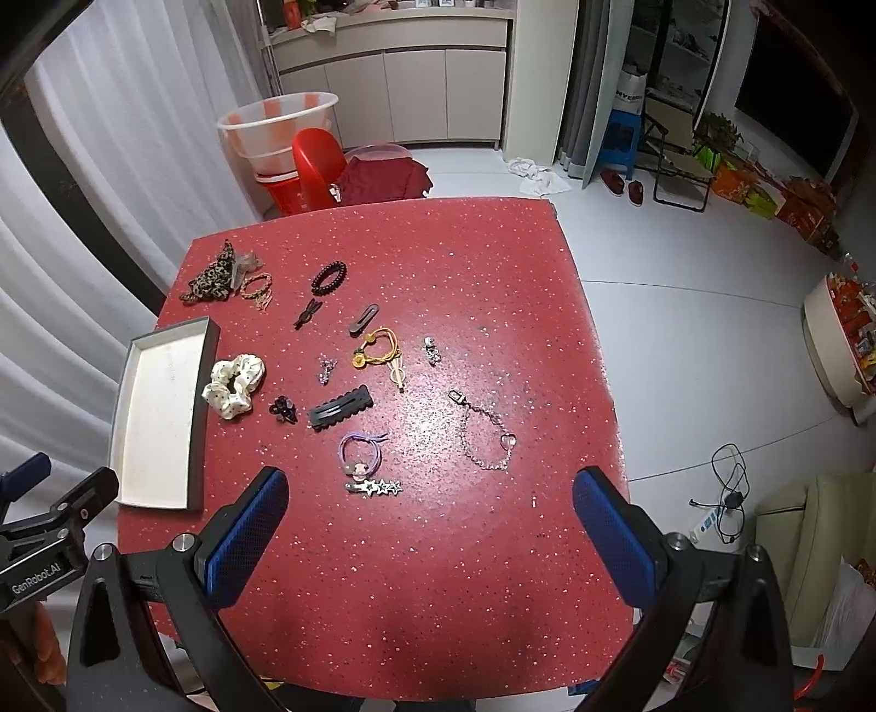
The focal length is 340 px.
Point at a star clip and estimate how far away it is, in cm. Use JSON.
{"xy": [375, 488], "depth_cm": 35.7}
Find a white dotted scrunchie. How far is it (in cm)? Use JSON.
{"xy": [234, 385], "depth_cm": 40.1}
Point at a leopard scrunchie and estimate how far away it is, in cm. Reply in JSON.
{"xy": [211, 280], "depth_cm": 48.1}
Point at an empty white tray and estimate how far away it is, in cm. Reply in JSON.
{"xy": [156, 417], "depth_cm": 40.6}
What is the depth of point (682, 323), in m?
1.101
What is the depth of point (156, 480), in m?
0.364
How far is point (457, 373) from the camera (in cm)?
41.7
